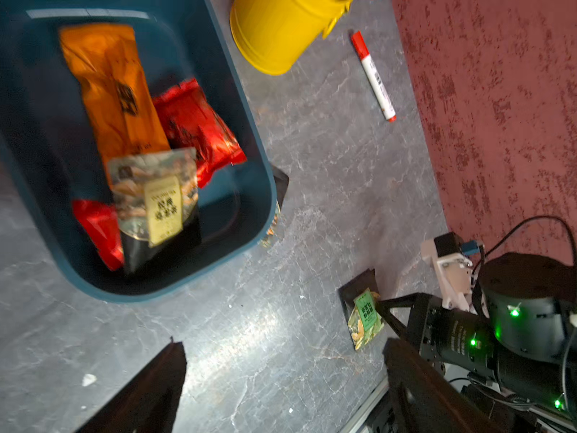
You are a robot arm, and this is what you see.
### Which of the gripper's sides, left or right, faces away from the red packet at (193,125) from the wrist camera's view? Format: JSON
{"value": "right"}

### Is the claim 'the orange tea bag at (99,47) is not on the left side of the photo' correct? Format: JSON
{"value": "no"}

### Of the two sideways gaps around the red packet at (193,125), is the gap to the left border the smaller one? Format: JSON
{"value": "yes"}

